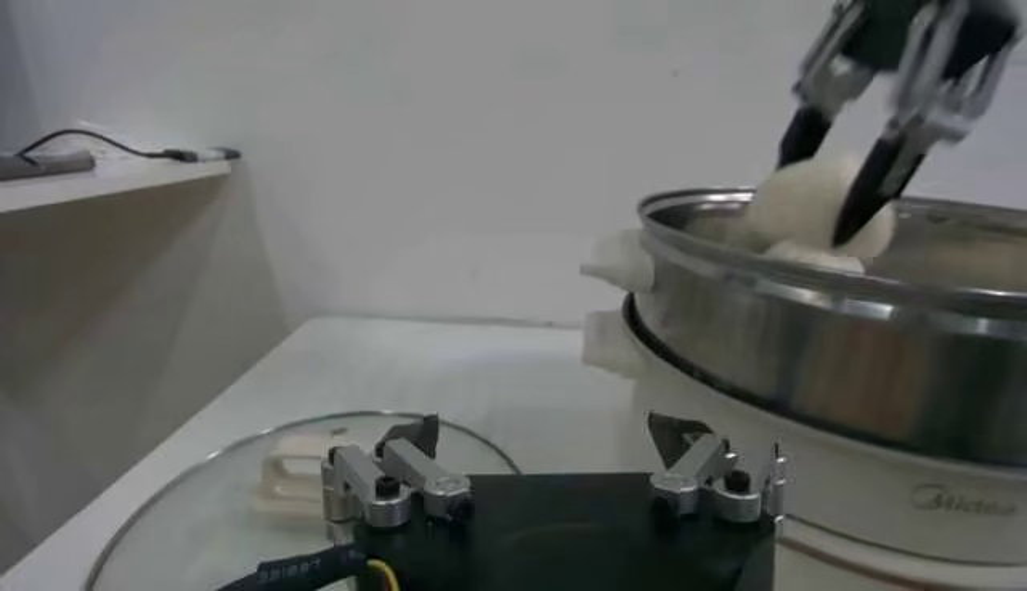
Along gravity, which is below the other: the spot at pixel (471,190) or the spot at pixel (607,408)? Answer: The spot at pixel (607,408)
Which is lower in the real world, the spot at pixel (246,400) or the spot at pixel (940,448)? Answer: The spot at pixel (246,400)
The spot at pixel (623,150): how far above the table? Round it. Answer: ~23 cm
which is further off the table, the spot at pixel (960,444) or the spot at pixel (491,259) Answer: The spot at pixel (960,444)
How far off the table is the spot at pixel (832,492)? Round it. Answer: ~12 cm
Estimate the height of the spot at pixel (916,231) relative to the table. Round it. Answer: ~20 cm
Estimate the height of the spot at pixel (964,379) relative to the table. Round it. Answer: ~19 cm
